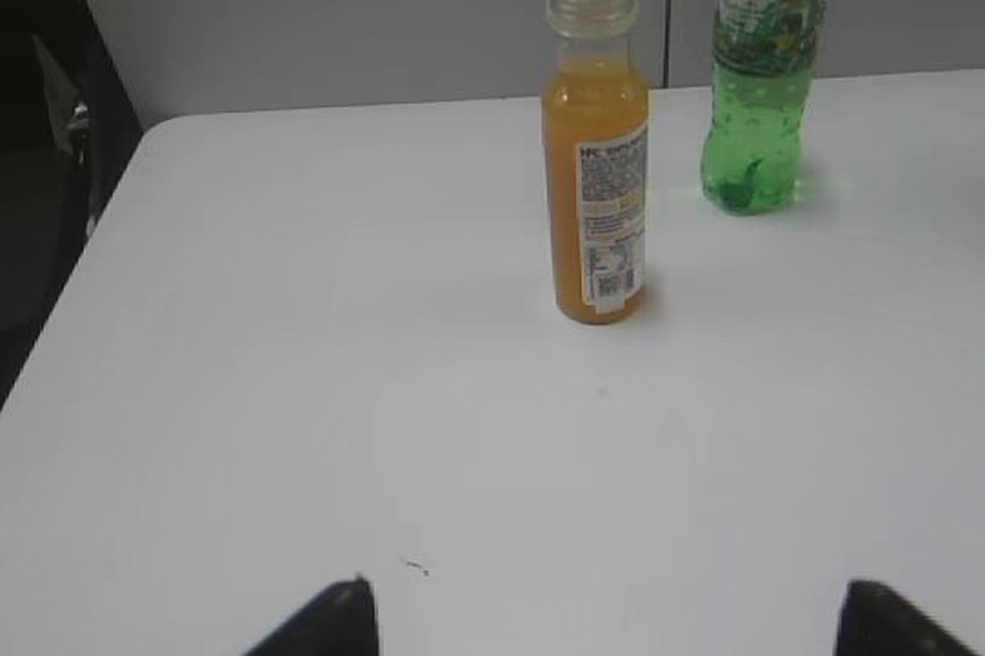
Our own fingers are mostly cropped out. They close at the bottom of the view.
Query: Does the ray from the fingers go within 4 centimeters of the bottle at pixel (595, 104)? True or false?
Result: false
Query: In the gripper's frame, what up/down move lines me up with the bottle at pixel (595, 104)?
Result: 6.0 centimeters up
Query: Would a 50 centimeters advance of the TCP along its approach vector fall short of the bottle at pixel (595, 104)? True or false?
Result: false
